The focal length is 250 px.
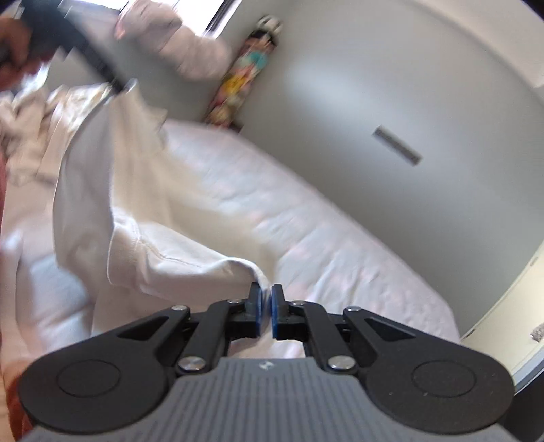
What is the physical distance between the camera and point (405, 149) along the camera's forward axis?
1755mm

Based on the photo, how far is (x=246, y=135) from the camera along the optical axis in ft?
7.537

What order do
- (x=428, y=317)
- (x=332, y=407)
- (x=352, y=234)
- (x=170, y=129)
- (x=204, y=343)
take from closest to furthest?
(x=332, y=407) → (x=204, y=343) → (x=428, y=317) → (x=170, y=129) → (x=352, y=234)

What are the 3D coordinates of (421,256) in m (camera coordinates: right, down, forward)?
(1.268, 0.231, 1.855)

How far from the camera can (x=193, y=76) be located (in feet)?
5.468

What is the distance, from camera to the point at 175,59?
142.3 centimetres

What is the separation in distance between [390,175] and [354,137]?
16.77 inches

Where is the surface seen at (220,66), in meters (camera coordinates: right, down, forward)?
(-0.386, -1.314, 1.744)

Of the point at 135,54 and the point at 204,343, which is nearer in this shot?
the point at 204,343

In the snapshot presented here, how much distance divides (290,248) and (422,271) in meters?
1.717

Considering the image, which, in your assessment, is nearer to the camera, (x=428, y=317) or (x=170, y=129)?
(x=428, y=317)

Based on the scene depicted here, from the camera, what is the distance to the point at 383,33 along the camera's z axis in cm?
154.6

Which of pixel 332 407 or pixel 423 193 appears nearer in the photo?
pixel 332 407

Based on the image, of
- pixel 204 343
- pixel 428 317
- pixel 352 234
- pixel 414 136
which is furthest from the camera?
pixel 414 136

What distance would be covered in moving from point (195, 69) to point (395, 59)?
1.614 meters

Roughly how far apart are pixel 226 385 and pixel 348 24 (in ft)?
8.310

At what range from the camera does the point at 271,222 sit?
79.1 cm

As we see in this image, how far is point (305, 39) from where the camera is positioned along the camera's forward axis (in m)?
1.830

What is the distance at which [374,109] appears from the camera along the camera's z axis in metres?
1.783

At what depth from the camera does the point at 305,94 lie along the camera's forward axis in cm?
197.6

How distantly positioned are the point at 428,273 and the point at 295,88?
196.2 centimetres

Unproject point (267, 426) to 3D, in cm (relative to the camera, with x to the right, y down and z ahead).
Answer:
(0.0, 3.8, 3.8)

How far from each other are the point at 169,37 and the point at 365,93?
5.058 ft
